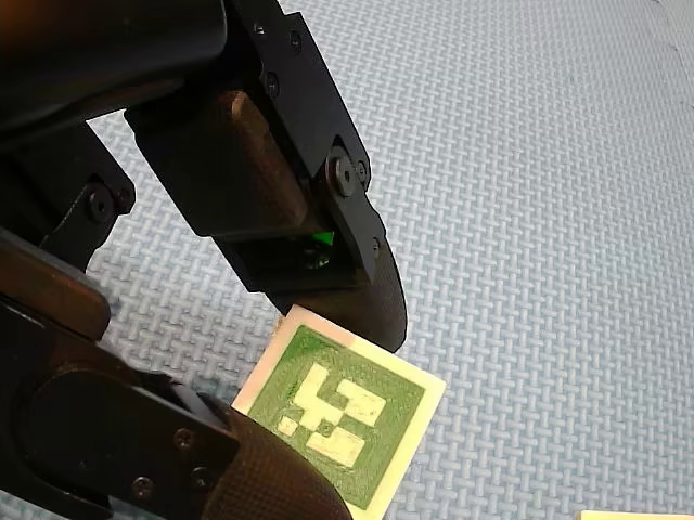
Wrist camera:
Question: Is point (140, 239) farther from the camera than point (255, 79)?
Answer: Yes

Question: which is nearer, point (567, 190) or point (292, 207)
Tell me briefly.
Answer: Point (292, 207) is closest.

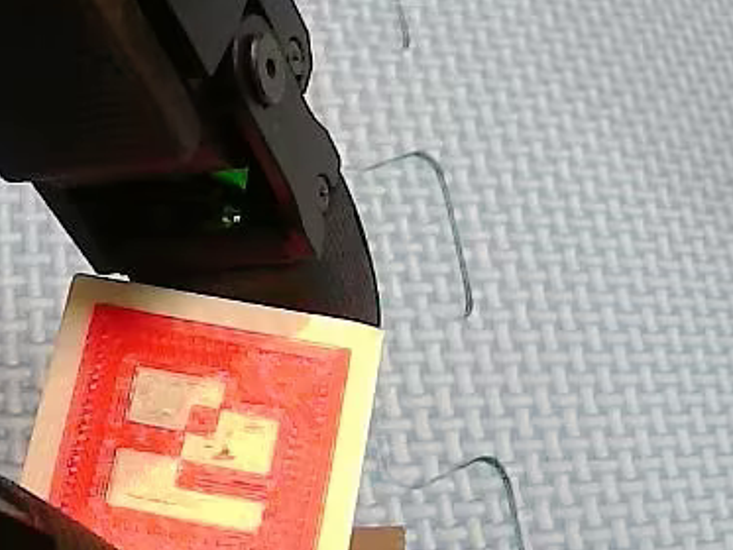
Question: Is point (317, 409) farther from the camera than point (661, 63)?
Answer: No

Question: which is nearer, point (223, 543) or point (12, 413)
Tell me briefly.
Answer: Point (223, 543) is closest.

